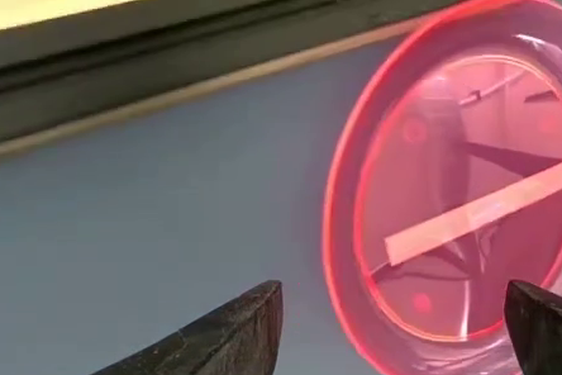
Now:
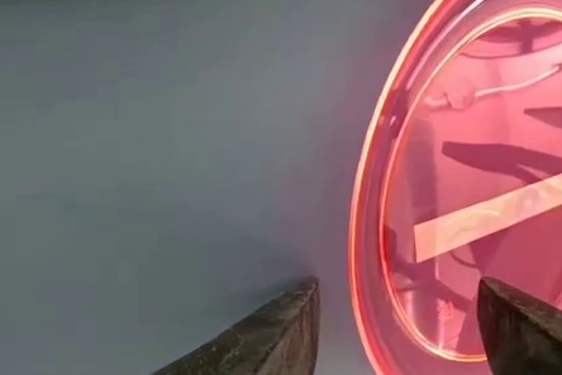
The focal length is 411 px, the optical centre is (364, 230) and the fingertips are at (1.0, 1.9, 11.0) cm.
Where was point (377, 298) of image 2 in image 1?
[356, 295]
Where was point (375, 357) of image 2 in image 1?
[358, 343]
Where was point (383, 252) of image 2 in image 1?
[359, 258]
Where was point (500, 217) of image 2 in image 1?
[471, 220]
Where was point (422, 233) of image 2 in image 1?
[393, 242]
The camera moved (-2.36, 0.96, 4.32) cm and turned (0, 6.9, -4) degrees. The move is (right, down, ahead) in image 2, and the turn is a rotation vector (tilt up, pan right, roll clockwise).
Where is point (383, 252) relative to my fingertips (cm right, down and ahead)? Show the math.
Match in image 1: (359, 258)
Lens distortion: small
With the camera's turn undone = (359, 258) rotated by (0, -6.9, 4) degrees = (307, 256)
Disparity in x = 307 - 383 = -76 px
Pixels from centre = 307 - 364 = -57 px
Depth = (focal length × move right - pixels from centre × move ahead) / disparity = (411 × (-2.36) - (-57) × 4.32) / (-76) = (-969.96 - (-246.24)) / (-76) = -723.72 / (-76) = 9.5 cm
Right of the camera = (x - centre x) × depth / focal length = (383 - 364) × 9.5 / 411 = 0.4 cm
Down from the camera = (y - centre y) × depth / focal length = (252 - 230) × 9.5 / 411 = 0.5 cm
Offset = (right, down, depth) - fingertips = (0.4, 0.5, 9.5) - (1.0, 1.9, 11.0) = (-0.6, -1.4, -1.5) cm
If I closed now, would that point be between the fingertips? no
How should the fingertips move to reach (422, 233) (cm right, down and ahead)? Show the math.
Match in image 1: (393, 242)
Lens distortion: small
With the camera's turn undone = (393, 242) rotated by (0, -6.9, 4) degrees = (343, 242)
Disparity in x = 343 - 422 = -79 px
Pixels from centre = 343 - 364 = -21 px
Depth = (focal length × move right - pixels from centre × move ahead) / disparity = (411 × (-2.36) - (-21) × 4.32) / (-79) = (-969.96 - (-90.72)) / (-79) = -879.24 / (-79) = 11.1 cm
Right of the camera = (x - centre x) × depth / focal length = (422 - 364) × 11.1 / 411 = 1.6 cm
Down from the camera = (y - centre y) × depth / focal length = (233 - 230) × 11.1 / 411 = 0.1 cm
Offset = (right, down, depth) - fingertips = (1.6, 0.1, 11.1) - (1.0, 1.9, 11.0) = (0.6, -1.8, 0.1) cm
If I closed now, would that point be between the fingertips? maybe
